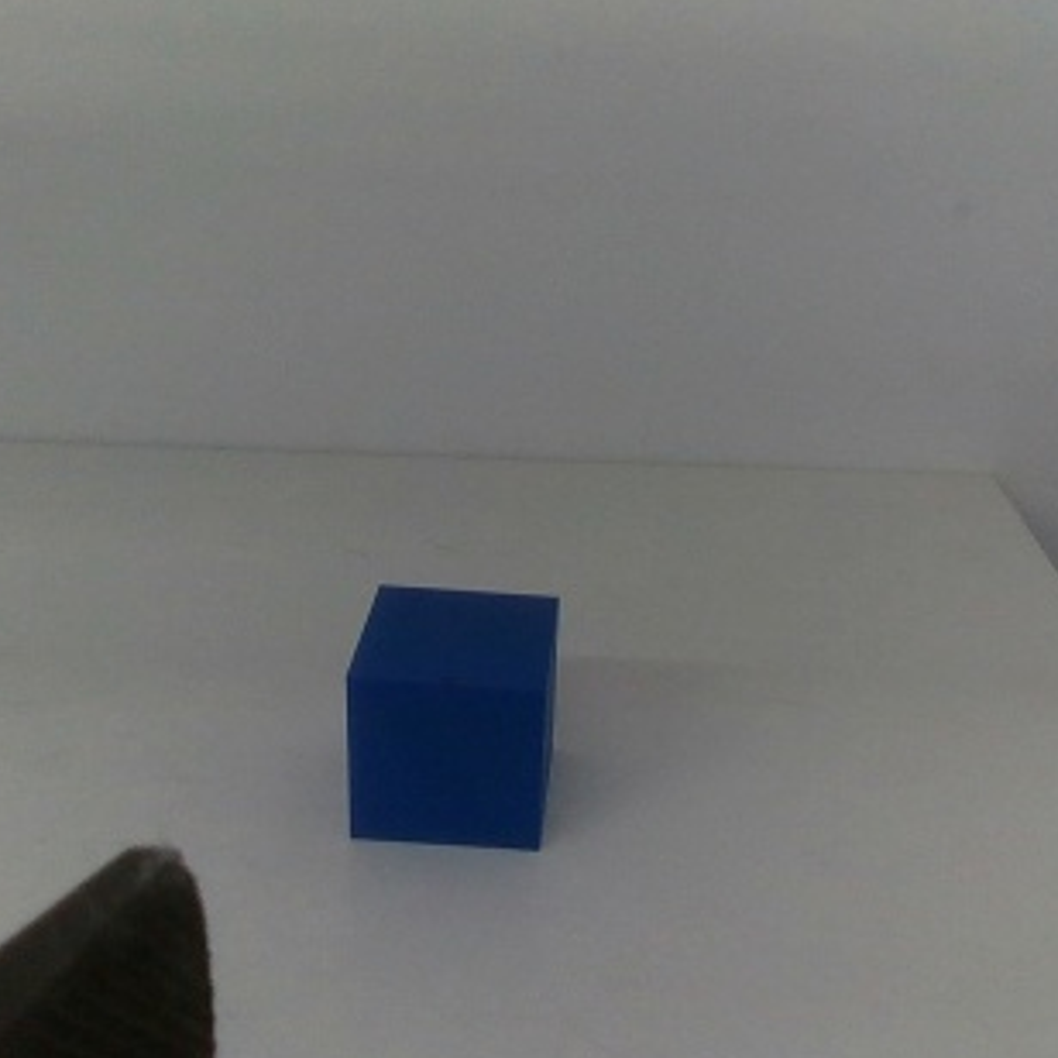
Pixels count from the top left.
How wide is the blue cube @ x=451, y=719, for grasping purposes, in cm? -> 5.2 centimeters.
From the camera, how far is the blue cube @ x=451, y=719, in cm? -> 39.6 centimeters.
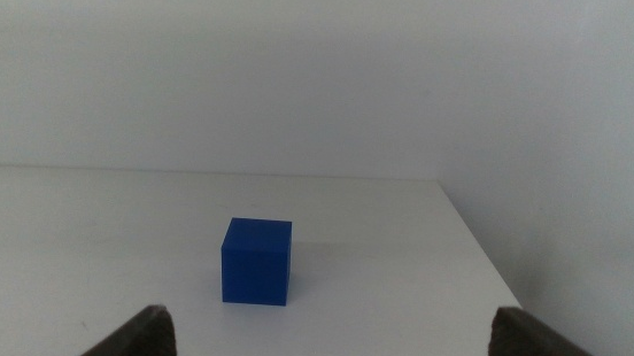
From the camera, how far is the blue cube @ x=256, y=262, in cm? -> 39.6 centimeters.
